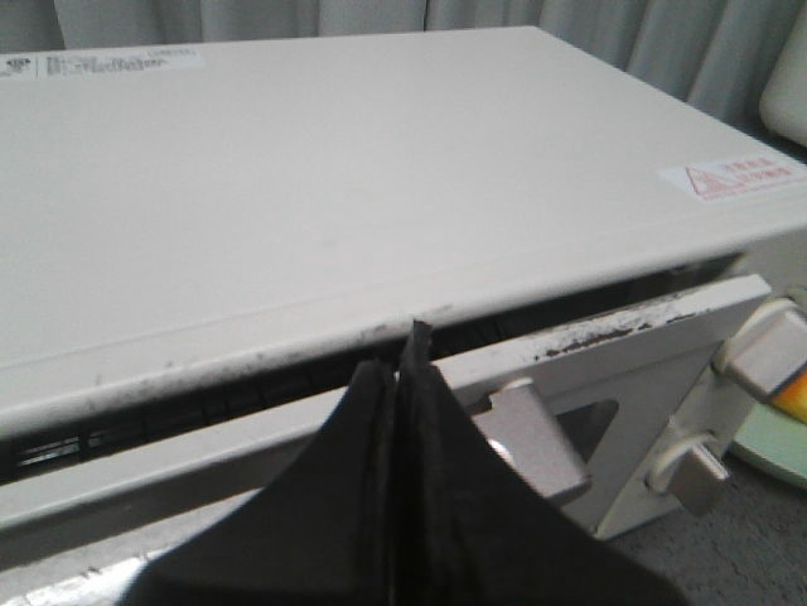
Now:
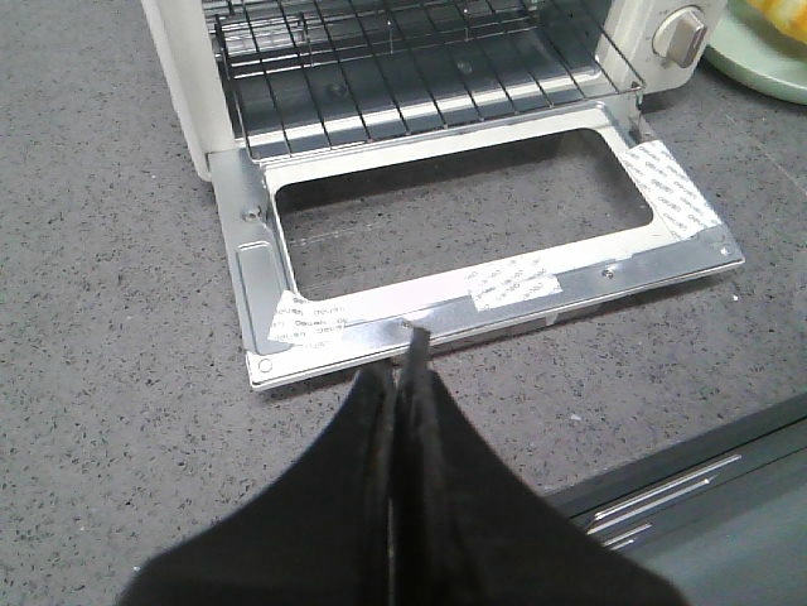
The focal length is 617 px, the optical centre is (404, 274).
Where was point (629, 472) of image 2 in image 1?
out of view
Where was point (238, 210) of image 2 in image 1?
out of view
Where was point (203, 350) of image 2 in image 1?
out of view
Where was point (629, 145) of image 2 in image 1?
out of view
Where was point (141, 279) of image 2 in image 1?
out of view
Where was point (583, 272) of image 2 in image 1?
out of view
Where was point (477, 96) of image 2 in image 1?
hidden
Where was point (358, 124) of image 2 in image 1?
out of view
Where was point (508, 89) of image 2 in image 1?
hidden
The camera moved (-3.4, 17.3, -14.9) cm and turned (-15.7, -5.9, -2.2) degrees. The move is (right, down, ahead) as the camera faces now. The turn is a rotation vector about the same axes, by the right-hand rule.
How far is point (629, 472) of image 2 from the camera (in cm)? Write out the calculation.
Match in image 1: out of view, so can't triangulate
Depth by eye: about 32.0 cm
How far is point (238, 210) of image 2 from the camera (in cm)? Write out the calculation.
Match in image 1: out of view, so can't triangulate
Depth by eye: about 36.1 cm
